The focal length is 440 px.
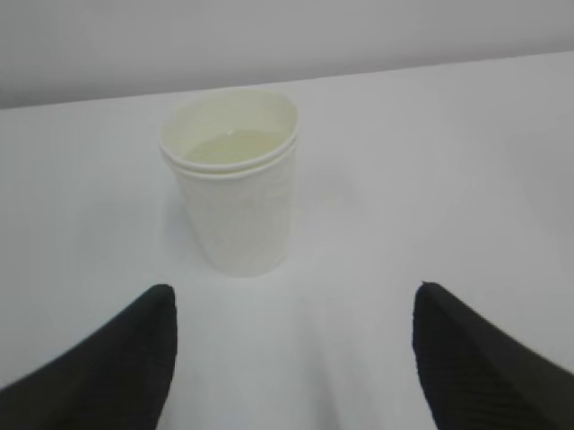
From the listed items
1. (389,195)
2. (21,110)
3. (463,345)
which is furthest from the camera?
(21,110)

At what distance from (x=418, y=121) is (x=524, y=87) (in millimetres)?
126

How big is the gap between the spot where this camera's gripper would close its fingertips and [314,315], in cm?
11.9

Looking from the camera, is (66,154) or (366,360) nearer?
(366,360)

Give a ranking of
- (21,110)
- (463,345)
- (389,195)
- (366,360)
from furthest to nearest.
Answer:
(21,110) > (389,195) > (366,360) > (463,345)

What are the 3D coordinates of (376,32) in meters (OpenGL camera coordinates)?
(0.093, 0.176, -0.464)

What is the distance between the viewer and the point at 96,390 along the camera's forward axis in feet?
0.25

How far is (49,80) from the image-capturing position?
0.44 metres

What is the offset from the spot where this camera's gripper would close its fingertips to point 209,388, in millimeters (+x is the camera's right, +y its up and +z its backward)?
(-38, -56, -86)

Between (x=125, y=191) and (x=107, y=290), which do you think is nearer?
(x=107, y=290)

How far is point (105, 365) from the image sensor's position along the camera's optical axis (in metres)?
0.08

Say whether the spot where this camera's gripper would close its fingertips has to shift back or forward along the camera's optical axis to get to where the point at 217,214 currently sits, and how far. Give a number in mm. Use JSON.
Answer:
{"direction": "forward", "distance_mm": 94}

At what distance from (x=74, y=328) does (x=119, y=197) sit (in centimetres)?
10.8

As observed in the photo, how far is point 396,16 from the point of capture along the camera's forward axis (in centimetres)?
45.5

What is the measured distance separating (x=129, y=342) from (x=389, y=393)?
5.87 inches

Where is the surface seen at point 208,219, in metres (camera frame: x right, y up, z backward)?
(-0.039, -0.009, -0.220)

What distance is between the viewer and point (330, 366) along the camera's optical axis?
0.699ft

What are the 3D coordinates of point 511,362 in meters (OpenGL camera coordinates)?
(0.040, -0.029, -0.080)

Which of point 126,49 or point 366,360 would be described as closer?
point 366,360

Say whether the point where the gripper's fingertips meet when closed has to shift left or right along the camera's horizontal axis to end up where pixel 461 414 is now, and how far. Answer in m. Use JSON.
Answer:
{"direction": "right", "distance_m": 0.034}

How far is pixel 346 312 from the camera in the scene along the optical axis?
0.24m

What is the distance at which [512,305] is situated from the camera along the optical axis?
0.772ft

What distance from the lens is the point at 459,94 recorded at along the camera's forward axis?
418 mm

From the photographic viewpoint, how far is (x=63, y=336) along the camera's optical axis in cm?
22.9

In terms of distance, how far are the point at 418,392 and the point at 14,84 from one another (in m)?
0.45

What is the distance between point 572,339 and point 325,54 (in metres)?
0.35

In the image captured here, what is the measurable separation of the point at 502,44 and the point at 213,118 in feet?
1.32
